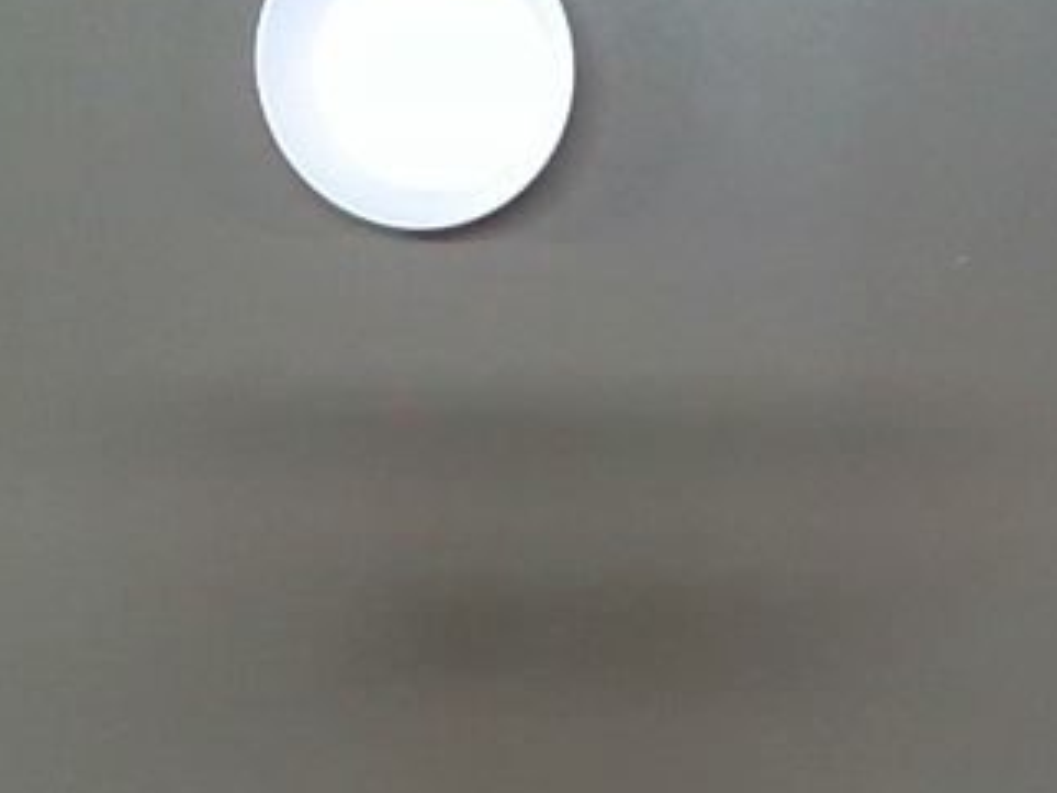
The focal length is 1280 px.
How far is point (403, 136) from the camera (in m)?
0.519
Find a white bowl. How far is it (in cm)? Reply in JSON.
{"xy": [416, 41], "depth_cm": 50.9}
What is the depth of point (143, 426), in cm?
55.0
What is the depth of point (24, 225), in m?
0.530
